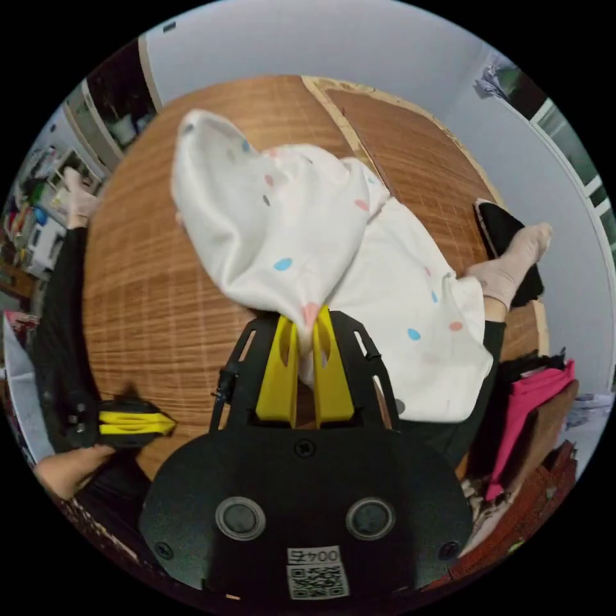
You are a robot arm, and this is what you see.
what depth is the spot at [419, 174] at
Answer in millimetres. It's about 183 millimetres away.
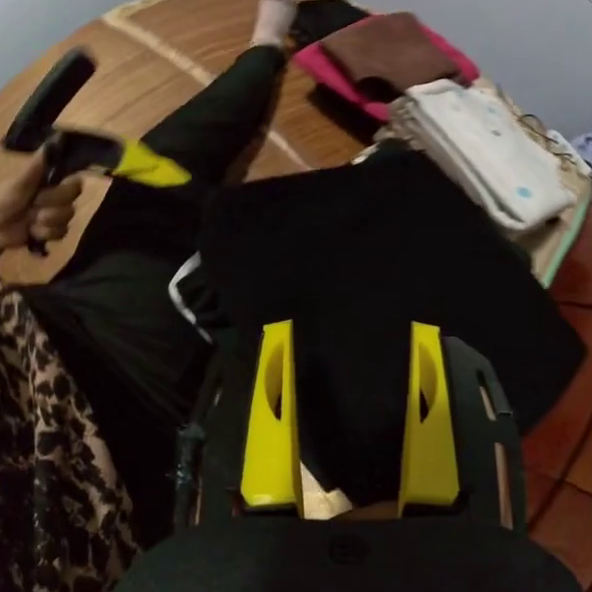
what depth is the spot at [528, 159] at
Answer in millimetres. It's about 411 millimetres away.
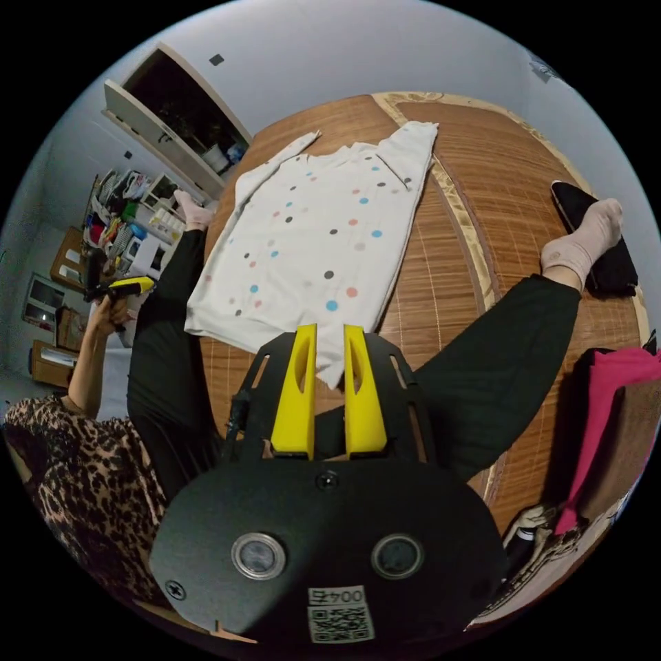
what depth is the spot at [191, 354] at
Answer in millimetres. It's about 440 millimetres away.
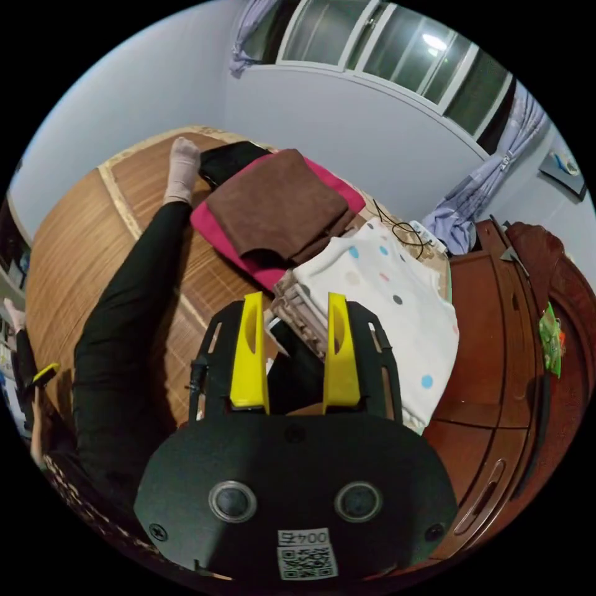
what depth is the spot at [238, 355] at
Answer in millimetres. It's about 75 millimetres away.
